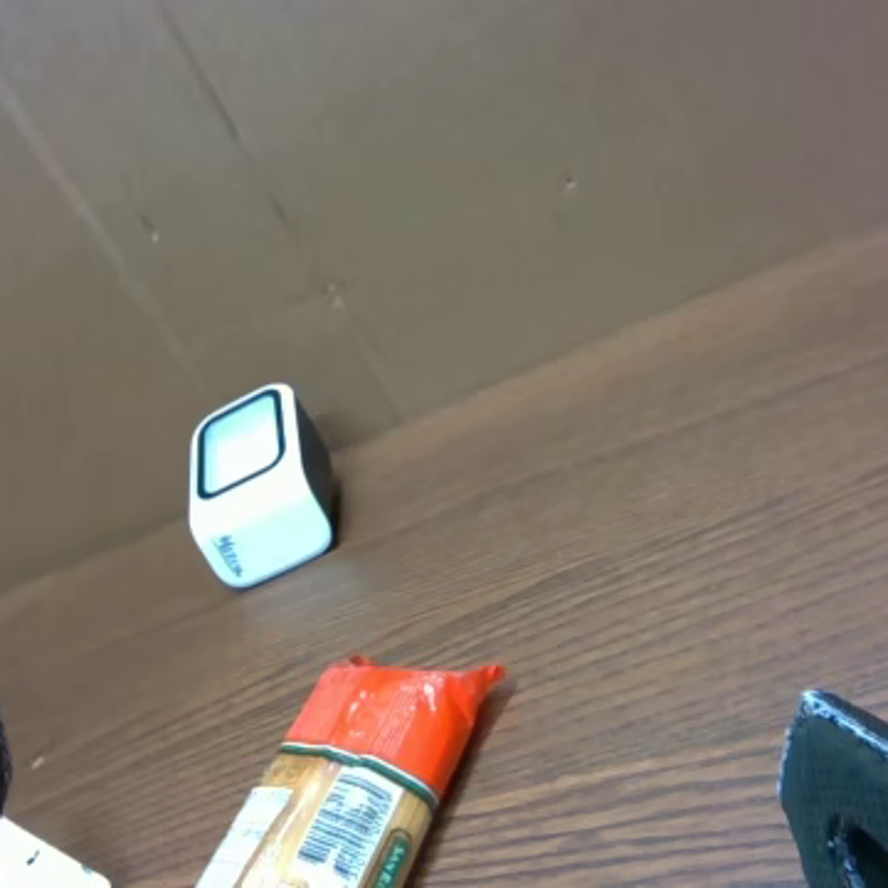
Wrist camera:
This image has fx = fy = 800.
Q1. After going 30 cm forward, am I still short of the orange-ended packet?
a) No
b) Yes
A1. a

Q2. how far is the orange-ended packet off the gripper line vertically in the hand cam
a) up 17.8 cm
b) down 17.8 cm
A2. b

Q3. How far must the arm move sideways so the gripper is aligned with the orange-ended packet?
a) right 2.3 cm
b) left 2.3 cm
A3. b

